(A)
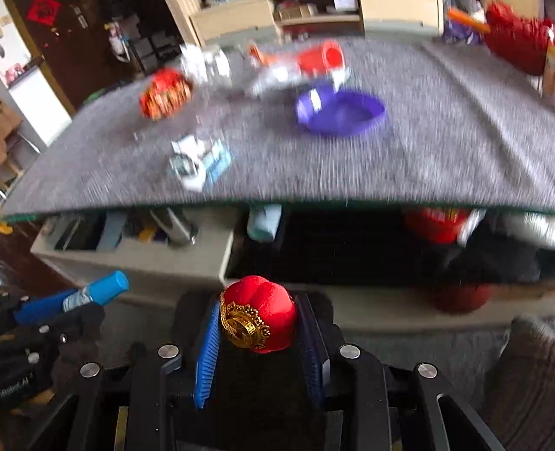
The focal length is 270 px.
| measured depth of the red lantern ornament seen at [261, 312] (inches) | 4.0 |
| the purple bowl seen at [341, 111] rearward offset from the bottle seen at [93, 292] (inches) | 3.1 |
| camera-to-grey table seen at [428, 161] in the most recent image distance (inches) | 6.5 |
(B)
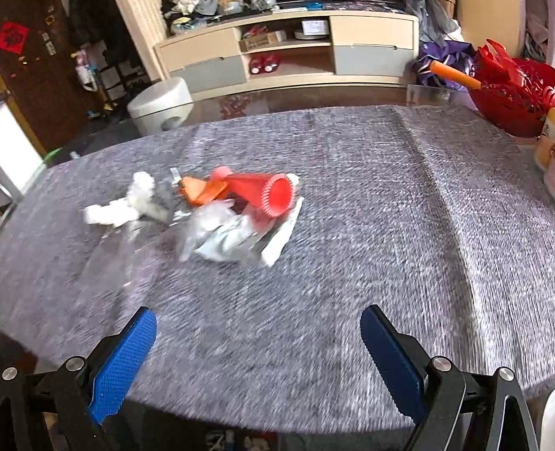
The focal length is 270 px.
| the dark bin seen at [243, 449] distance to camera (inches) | 14.6 |
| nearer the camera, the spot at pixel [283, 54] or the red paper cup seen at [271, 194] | red paper cup seen at [271, 194] |
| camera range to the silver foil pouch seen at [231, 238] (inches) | 8.6 |
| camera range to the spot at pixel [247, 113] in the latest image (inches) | 16.6 |
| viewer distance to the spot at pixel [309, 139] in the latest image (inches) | 13.0 |
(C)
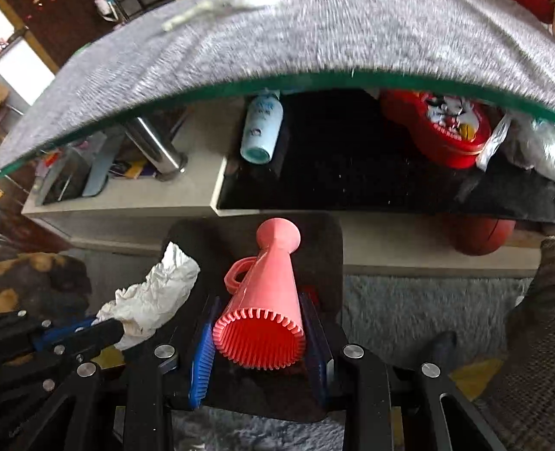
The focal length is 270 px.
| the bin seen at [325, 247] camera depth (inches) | 9.5 |
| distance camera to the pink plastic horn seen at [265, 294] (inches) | 3.9 |
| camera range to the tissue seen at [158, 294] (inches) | 6.8 |
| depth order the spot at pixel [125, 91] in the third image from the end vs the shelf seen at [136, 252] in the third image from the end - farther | spot at pixel [125, 91] in the third image from the end |
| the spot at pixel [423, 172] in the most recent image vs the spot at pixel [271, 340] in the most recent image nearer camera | spot at pixel [271, 340] in the most recent image |
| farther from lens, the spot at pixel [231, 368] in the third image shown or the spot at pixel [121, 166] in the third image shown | spot at pixel [121, 166] in the third image shown |
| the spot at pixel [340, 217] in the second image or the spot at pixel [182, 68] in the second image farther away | spot at pixel [182, 68] in the second image |
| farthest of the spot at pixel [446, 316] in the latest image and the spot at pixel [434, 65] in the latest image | spot at pixel [446, 316] in the latest image |
